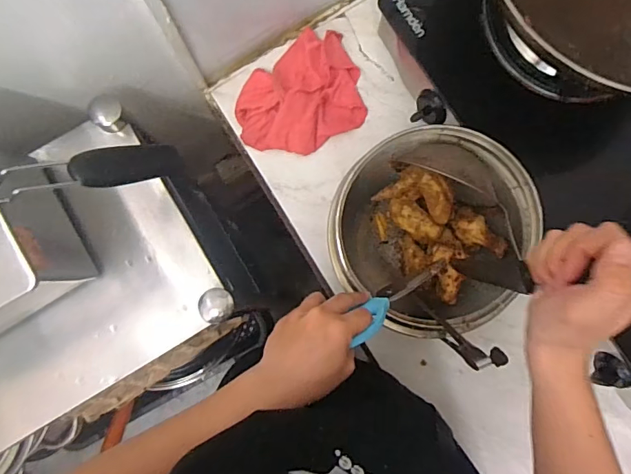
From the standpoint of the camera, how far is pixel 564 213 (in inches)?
29.10

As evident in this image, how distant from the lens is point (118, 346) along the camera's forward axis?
0.51 m

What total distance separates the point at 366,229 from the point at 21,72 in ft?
1.43

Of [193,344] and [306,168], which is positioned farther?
[193,344]

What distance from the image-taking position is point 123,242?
1.722 ft

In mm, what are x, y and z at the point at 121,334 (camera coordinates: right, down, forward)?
(-217, 109, 515)

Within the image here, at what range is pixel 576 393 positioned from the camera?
305mm

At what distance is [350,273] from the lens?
526mm

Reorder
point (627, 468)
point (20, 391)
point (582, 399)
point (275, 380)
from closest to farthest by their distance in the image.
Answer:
1. point (582, 399)
2. point (275, 380)
3. point (20, 391)
4. point (627, 468)

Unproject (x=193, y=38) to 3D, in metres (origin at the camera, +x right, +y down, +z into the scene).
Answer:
(-0.159, -0.258, 0.599)

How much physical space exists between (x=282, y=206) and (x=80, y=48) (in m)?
0.30

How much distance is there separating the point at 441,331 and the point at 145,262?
344mm

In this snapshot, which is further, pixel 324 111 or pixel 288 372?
pixel 324 111

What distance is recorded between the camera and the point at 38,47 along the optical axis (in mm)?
483

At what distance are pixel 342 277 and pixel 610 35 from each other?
43.6 cm

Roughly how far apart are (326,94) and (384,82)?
3.58 inches

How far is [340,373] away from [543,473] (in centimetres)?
16.6

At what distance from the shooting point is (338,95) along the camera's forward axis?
639 mm

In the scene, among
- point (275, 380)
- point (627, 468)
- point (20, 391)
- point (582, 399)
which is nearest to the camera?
point (582, 399)

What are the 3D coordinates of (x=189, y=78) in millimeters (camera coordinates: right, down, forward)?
(-168, -210, 612)

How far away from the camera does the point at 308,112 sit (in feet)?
2.06

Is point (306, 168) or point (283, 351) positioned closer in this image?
point (283, 351)

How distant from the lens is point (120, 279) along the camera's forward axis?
0.52 metres
